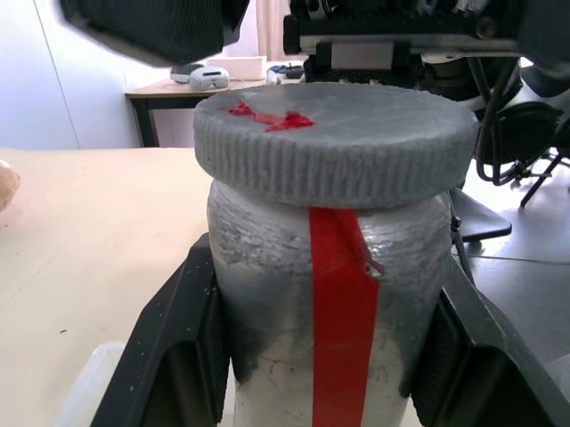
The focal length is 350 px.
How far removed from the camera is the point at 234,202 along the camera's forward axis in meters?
0.060

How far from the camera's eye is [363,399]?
0.066 meters

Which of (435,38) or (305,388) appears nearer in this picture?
(305,388)

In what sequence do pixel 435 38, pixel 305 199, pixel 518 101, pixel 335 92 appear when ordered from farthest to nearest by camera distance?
pixel 518 101
pixel 435 38
pixel 335 92
pixel 305 199

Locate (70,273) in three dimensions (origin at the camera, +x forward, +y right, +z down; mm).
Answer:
(317, -194, 54)

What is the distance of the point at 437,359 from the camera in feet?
0.216

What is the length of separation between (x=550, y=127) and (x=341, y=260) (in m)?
0.313

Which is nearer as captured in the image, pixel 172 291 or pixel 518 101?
pixel 172 291

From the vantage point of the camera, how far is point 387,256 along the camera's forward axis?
0.057 m

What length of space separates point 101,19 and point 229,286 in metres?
0.057

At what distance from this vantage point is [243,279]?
61 millimetres

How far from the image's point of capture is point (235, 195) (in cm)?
6.0

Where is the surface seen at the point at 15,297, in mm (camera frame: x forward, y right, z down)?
(290, -224, 70)

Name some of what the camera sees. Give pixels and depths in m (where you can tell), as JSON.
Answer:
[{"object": "jar", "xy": [266, 302], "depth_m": 0.060}, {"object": "grey ribbed lid", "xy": [334, 142]}]

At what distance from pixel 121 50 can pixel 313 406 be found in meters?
0.081

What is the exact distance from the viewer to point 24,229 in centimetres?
39.2

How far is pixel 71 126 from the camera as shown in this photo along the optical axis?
96.8cm

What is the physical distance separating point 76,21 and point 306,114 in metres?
0.046
